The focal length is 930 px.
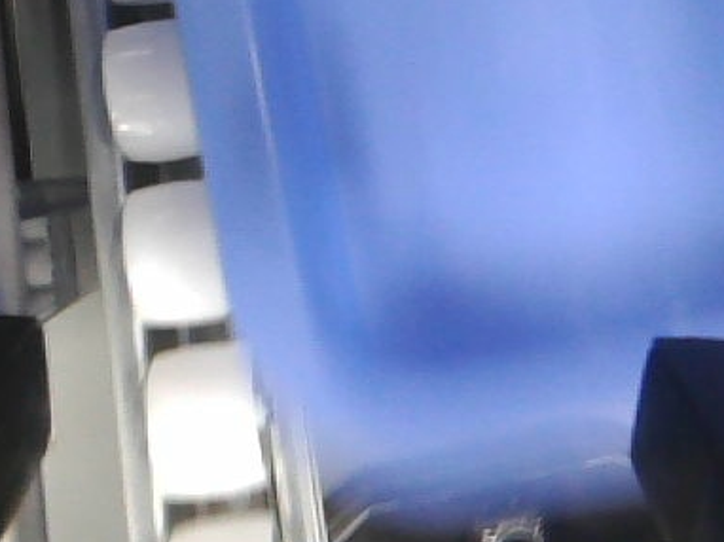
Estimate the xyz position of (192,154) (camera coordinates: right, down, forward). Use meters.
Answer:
(-0.042, -0.029, 0.230)

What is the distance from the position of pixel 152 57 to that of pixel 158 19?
14 millimetres

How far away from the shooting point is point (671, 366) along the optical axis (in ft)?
0.345

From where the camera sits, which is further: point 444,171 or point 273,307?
point 444,171

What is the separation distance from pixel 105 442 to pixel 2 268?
5.0 centimetres

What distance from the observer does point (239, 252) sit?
172mm

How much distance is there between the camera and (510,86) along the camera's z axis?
0.782ft

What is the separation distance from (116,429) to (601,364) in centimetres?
12.2

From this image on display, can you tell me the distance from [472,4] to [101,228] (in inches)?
4.36

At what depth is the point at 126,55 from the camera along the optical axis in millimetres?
226

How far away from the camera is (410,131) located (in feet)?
0.780

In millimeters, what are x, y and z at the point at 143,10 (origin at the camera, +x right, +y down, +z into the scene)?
(-56, -67, 235)

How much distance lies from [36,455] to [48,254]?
12.2 cm

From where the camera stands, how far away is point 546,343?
0.243 metres

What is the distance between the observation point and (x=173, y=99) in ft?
0.735

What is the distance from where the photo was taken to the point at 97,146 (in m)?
0.233

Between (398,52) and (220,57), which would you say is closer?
(220,57)

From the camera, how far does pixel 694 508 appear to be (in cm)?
9.8

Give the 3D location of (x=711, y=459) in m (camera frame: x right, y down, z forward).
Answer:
(0.033, 0.018, 0.093)

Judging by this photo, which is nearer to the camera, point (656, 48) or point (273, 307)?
point (273, 307)

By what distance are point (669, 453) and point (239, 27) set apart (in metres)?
0.105
